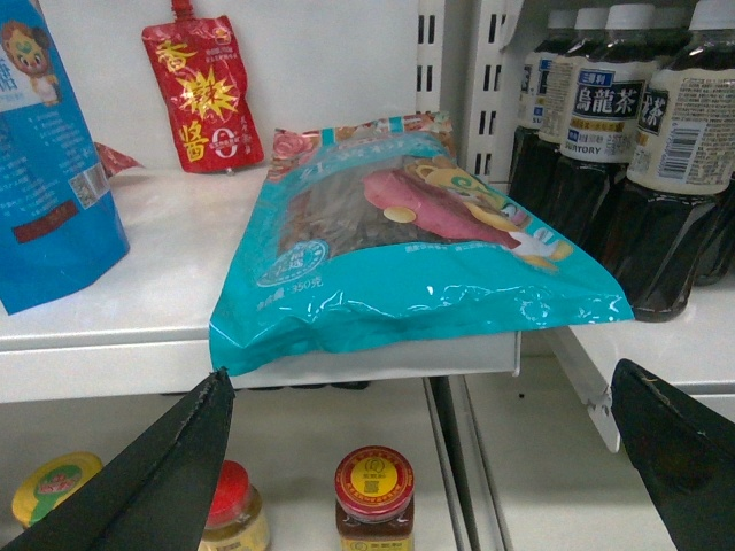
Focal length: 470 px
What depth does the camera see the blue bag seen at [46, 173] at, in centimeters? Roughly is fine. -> 27
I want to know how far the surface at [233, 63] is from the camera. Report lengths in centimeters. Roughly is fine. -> 48
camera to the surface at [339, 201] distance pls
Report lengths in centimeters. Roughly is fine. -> 32
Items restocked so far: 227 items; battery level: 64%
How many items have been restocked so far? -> 227 items
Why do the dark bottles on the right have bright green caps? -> The caps on those dark bottles are actually white, not green.
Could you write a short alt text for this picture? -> Packaged snacks, bottled drinks and jars sit on white store shelves between two black gripper fingers.
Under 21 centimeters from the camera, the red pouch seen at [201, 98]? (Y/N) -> N.
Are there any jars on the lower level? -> Yes, there are.
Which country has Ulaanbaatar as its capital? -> Ulaanbaatar is the capital of Mongolia.
